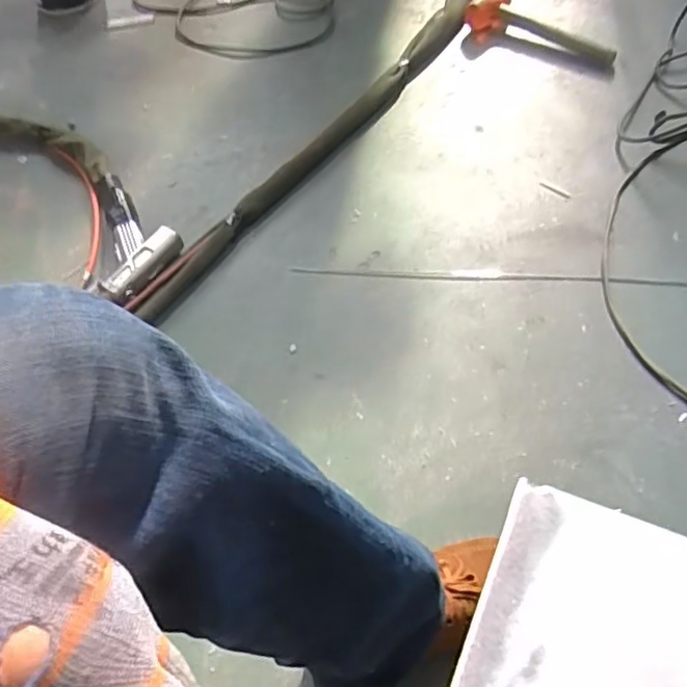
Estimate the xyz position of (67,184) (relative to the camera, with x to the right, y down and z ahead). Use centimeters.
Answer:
(-46.4, -26.7, 106.8)

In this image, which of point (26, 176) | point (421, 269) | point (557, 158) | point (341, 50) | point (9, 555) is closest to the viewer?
point (9, 555)

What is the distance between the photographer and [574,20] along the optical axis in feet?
3.83

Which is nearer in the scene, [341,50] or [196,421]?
[196,421]

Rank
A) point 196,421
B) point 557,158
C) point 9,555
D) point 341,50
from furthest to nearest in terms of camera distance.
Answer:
point 341,50
point 557,158
point 196,421
point 9,555

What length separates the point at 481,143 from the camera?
3.401 ft

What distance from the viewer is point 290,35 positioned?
1.27 m

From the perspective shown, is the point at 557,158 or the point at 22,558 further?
the point at 557,158

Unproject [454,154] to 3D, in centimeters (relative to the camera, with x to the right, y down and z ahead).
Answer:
(18.0, -30.7, 103.7)

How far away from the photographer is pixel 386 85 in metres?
1.12

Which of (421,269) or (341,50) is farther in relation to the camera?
(341,50)

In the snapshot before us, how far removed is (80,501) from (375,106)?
3.252ft

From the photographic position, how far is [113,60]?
4.207 feet

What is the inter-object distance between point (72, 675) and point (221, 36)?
4.338ft

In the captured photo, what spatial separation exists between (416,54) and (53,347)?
108.3cm

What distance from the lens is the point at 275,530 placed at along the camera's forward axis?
1.169 ft

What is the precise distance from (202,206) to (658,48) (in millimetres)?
823

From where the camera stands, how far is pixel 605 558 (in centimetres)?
11.2

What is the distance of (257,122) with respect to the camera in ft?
3.65

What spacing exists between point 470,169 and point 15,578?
3.092ft

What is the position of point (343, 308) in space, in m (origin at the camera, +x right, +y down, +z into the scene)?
(0.000, -0.049, 0.884)

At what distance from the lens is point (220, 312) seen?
2.844 ft

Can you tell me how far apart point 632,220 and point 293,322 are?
1.660 feet
